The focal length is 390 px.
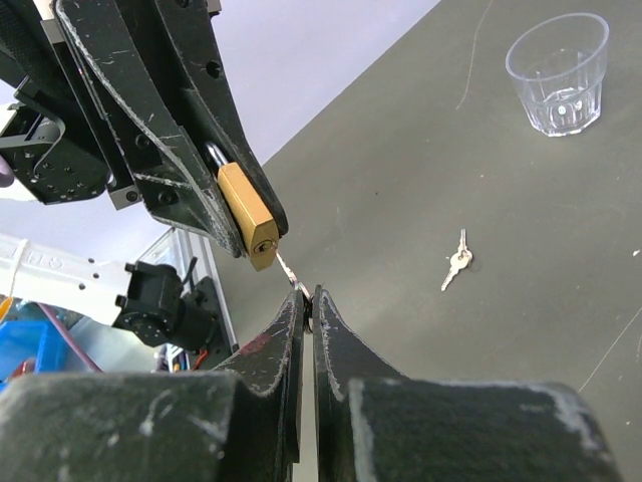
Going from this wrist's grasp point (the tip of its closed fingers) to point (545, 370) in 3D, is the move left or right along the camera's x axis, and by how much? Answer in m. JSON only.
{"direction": "right", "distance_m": 0.189}

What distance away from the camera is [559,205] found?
380mm

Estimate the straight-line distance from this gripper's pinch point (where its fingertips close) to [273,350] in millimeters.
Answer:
61

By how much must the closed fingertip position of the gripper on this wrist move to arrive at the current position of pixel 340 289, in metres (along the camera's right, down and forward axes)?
(0.028, 0.036, 0.336)

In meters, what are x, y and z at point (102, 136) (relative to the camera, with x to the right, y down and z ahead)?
(-0.108, -0.053, 0.193)

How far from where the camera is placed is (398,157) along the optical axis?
53.9 cm

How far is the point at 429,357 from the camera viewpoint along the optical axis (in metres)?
0.381

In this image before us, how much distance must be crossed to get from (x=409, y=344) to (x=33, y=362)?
77.2cm

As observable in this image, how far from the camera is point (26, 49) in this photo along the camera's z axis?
0.216 meters

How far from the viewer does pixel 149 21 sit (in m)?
0.175

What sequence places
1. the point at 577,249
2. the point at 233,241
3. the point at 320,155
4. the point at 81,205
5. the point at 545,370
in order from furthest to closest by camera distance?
the point at 81,205
the point at 320,155
the point at 577,249
the point at 545,370
the point at 233,241

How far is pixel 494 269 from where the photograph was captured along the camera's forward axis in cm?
38.7

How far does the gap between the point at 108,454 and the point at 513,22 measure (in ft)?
2.190

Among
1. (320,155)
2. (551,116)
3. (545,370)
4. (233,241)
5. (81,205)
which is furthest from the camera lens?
(81,205)

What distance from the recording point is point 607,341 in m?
0.306

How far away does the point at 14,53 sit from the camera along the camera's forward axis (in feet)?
0.715

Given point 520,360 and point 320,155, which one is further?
point 320,155

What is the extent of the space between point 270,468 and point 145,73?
0.165 m

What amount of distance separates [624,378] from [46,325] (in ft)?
3.009

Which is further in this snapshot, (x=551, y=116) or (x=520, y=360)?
(x=551, y=116)

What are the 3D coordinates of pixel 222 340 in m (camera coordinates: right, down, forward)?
(-0.138, 0.135, 0.547)

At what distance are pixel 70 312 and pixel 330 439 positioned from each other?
0.955 meters

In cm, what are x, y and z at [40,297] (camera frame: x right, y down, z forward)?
(-30.8, 5.9, 42.8)

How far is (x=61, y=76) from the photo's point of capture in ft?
0.767

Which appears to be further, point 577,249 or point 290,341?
point 577,249

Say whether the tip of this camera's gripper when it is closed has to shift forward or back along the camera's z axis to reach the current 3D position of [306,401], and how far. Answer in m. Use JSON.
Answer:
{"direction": "back", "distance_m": 0.056}

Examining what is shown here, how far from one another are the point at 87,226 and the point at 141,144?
66.0cm
